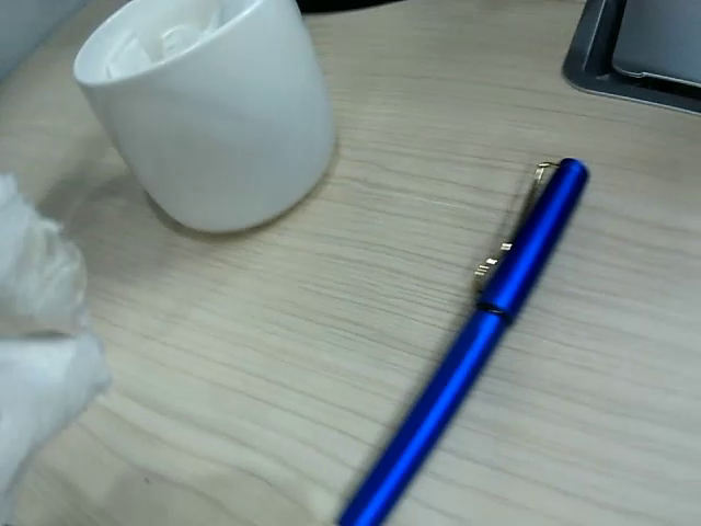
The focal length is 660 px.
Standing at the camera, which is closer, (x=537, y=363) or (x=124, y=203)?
(x=537, y=363)

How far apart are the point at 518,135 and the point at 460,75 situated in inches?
1.84

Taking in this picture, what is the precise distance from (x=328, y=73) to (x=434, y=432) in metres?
0.177

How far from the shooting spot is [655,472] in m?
0.150

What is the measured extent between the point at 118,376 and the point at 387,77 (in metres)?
0.163

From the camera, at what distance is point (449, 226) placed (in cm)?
20.9

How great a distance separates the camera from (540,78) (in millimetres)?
244

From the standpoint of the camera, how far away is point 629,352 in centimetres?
16.9

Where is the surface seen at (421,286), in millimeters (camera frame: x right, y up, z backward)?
(12, -3, -199)

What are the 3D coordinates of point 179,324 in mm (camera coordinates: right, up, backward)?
(-69, -16, -215)

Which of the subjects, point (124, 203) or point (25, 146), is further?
point (25, 146)

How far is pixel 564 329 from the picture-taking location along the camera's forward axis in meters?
0.178

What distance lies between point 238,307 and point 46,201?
0.156 metres

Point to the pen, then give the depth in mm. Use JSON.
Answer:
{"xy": [482, 330], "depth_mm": 181}

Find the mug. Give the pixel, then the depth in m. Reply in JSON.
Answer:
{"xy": [214, 110], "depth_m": 0.188}

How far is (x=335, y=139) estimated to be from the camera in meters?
0.249

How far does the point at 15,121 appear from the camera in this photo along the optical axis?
374 millimetres

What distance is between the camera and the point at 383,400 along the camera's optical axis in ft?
0.593

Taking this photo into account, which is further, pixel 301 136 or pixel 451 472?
pixel 301 136
